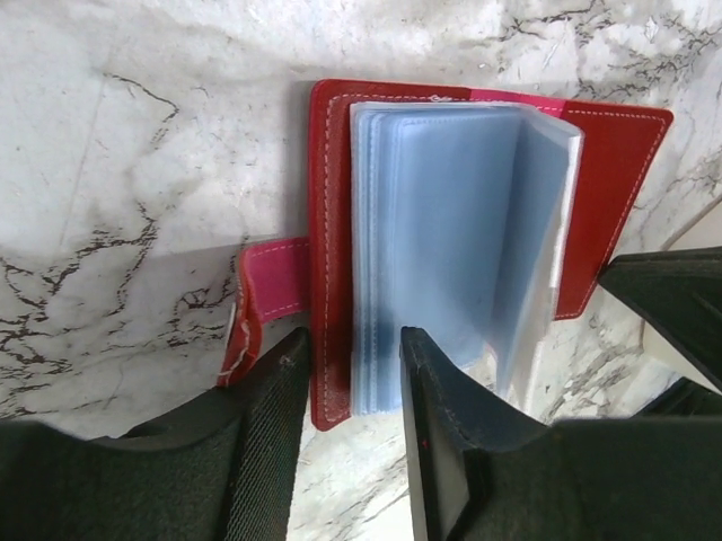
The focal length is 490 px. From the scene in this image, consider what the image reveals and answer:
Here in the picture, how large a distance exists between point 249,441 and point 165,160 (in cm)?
6.8

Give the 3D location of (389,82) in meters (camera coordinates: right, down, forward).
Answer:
(0.008, -0.051, 0.134)

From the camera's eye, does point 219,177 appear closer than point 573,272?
Yes

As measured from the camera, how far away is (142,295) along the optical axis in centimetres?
12.0

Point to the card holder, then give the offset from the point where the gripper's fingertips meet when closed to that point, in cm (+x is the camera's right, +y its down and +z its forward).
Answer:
(618, 158), offset (10.3, -6.5, 3.9)

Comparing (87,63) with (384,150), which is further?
(384,150)

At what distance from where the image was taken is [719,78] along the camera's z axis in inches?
10.40

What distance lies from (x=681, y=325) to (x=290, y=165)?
17.9 cm

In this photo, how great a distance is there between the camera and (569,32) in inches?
6.97

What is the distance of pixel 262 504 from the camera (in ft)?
0.271

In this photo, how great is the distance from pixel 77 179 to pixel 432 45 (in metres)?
0.101

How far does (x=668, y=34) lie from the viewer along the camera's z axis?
21.8 centimetres

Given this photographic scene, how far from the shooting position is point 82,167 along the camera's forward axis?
0.339ft

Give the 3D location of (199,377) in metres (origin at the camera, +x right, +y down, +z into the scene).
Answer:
(-0.045, 0.030, 0.137)

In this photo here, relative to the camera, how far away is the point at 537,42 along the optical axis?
0.169m

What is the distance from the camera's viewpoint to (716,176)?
31.2 cm

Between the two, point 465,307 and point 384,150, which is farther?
point 465,307

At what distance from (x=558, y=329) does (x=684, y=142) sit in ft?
0.422
